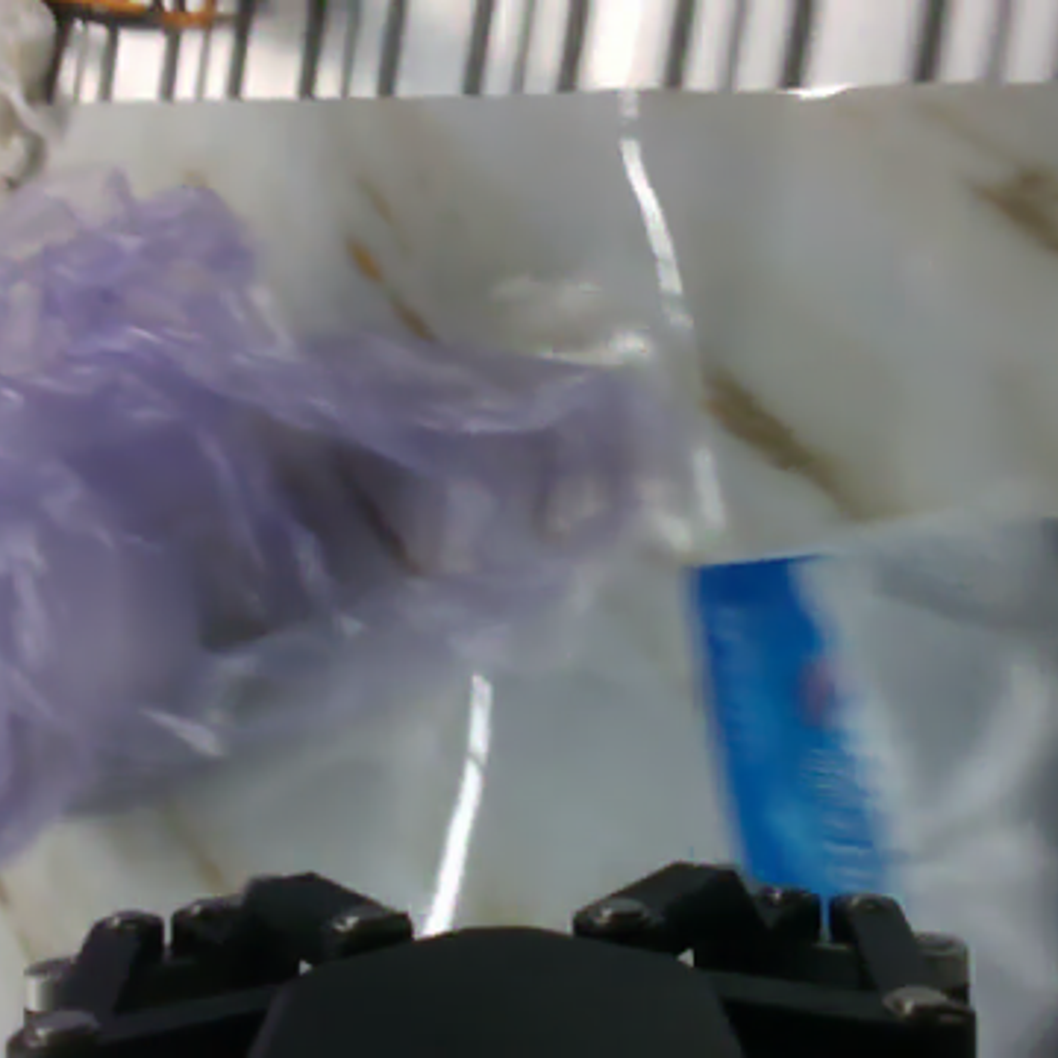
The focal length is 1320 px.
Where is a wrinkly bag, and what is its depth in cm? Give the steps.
Position in the image: (148, 524)
Endpoints: (54, 195), (262, 739)
Size in the image = sqrt((262 - 54)**2 + (739 - 195)**2) = 582 px
Physical size ~ 18.3 cm
Distance from the camera = focal length * physical size / size in the image = 1320 * 18.3 / 582 = 41.5 cm
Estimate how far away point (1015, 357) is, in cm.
35.3
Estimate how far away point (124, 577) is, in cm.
39.2
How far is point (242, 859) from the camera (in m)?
0.51
